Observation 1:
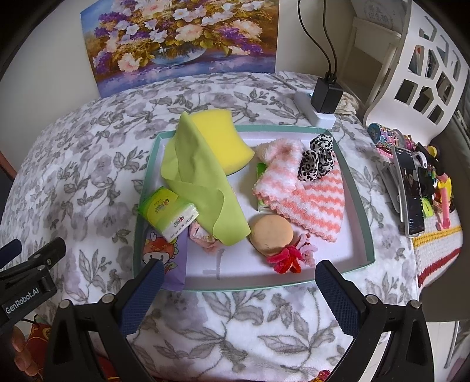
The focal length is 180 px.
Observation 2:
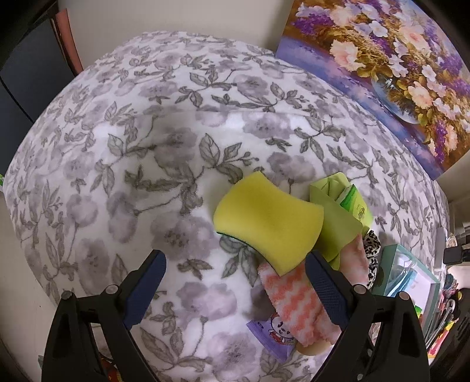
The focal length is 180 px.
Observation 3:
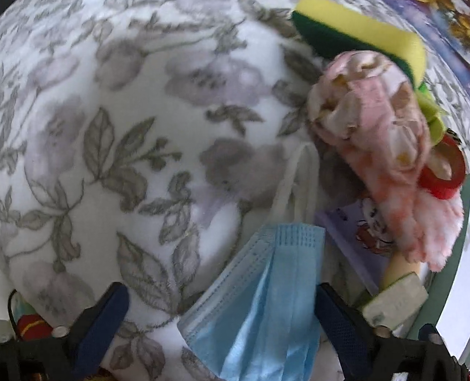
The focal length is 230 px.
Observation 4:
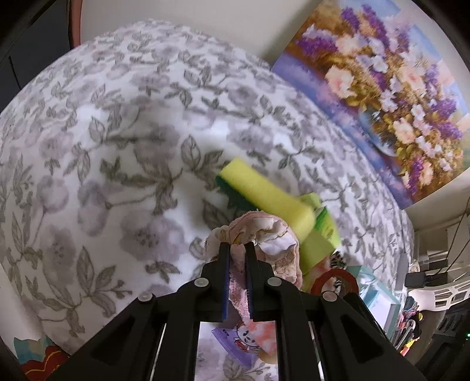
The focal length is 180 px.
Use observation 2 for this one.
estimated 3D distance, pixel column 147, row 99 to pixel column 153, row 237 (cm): 23.3
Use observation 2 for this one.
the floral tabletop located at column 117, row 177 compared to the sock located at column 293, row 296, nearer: sock
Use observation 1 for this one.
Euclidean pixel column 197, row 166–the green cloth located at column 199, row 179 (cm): 1.6
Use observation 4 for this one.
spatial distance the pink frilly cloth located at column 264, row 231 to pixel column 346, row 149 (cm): 37.5
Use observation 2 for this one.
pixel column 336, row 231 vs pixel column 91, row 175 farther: pixel column 91, row 175
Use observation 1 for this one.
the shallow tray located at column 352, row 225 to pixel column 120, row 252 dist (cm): 32.9
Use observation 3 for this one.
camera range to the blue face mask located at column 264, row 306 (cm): 9.2
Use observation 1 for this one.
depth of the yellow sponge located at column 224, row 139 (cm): 21.7
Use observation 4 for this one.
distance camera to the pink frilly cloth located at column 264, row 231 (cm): 11.4
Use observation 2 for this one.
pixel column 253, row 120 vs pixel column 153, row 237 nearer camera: pixel column 153, row 237
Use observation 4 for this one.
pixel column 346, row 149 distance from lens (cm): 35.5
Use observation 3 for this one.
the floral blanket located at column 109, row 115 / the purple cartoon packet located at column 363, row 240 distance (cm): 18.5
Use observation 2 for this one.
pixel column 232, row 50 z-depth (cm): 32.0
